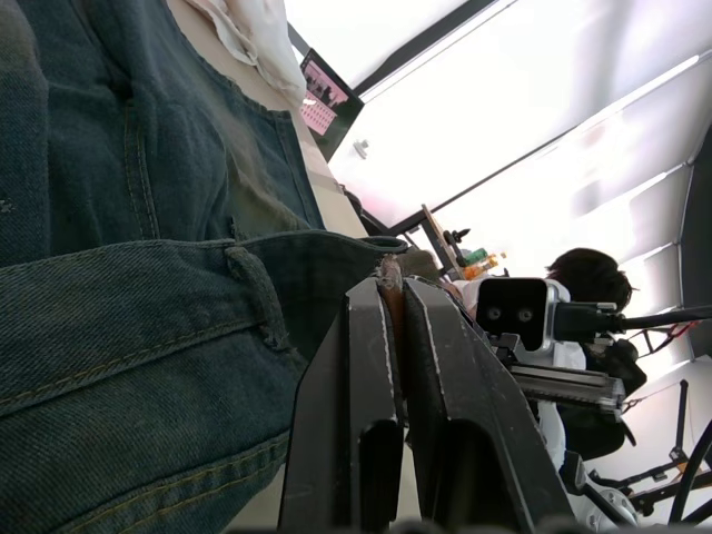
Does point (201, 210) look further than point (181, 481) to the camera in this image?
Yes

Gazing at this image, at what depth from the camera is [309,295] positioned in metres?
0.231

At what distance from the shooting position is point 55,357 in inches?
4.82

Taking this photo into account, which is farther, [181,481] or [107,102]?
[107,102]

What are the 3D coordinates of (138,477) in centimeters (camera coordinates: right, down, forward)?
(-6.2, 6.0, 12.4)

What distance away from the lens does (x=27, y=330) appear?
0.120 metres

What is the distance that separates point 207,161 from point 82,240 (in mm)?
112

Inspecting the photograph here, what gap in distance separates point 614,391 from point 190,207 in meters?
0.216

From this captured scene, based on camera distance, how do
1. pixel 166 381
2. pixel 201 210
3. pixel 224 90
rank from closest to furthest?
pixel 166 381, pixel 201 210, pixel 224 90

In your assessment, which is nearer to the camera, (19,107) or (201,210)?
(19,107)

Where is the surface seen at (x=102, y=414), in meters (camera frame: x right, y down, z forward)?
(-0.072, 0.042, 0.125)

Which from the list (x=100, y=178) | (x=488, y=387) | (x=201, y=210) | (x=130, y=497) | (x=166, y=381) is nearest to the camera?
(x=488, y=387)

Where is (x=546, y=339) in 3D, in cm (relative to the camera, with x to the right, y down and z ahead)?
(10.2, 3.8, 23.2)

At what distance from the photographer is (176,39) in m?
0.365

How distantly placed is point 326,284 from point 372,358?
16.1 centimetres

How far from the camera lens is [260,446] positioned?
6.68 inches

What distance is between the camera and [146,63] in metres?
0.252

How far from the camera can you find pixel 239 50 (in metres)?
0.542

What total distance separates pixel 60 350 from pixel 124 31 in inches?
8.57

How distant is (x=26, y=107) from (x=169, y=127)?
0.087 meters

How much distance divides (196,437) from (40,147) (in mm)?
120

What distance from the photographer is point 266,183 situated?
404 mm

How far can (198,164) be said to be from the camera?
0.253m
